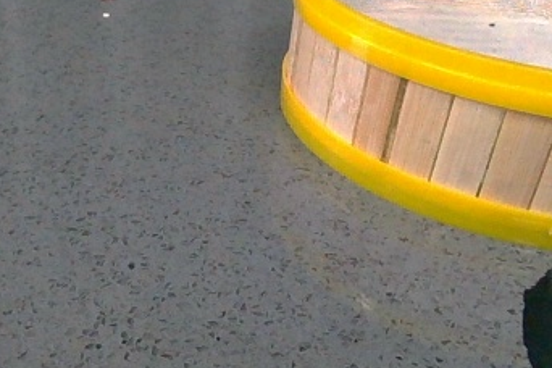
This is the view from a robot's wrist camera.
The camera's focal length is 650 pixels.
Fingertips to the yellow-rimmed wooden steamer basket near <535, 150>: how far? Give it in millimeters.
Roughly 165 mm.

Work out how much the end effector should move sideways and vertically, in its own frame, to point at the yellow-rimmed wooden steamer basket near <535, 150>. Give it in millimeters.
Right: 110 mm, then down: 35 mm.

